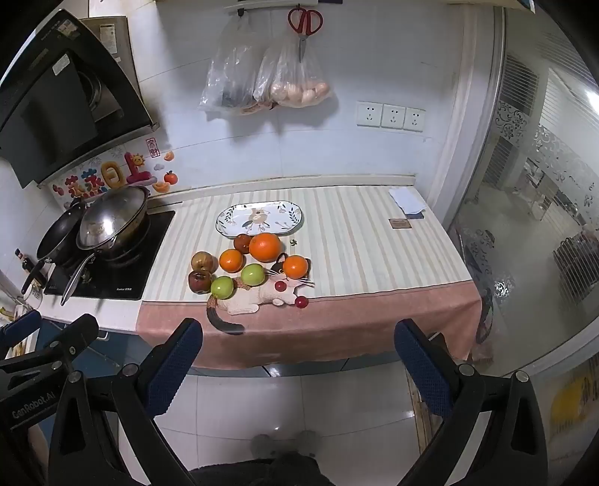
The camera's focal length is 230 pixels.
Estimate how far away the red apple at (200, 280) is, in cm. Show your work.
Real size ≈ 6.0 cm
Endpoints: (200, 270), (200, 294)
Apparent size = 294 - 270 = 24 px
Distance from the camera = focal length * real size / apparent size = 230 * 6.0 / 24 = 57.5 cm
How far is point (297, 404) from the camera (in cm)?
100.7
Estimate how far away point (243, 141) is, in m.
0.712
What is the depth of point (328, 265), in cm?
61.8
